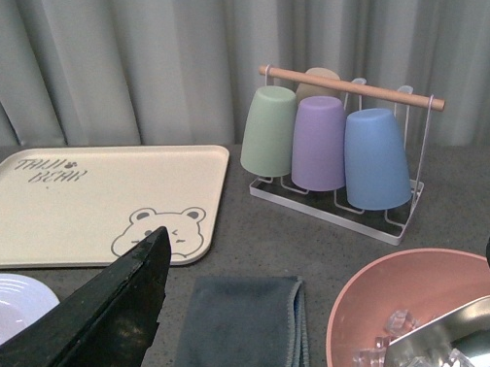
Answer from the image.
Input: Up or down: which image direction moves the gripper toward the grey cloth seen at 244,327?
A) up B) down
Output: B) down
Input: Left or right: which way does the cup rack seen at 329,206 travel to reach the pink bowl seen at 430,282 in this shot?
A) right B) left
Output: A) right
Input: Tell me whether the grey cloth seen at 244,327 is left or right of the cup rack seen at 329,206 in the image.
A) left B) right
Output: A) left
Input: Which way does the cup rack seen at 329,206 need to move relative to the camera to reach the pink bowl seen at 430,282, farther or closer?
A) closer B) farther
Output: A) closer
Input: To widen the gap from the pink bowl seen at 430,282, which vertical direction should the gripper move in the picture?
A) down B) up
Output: B) up
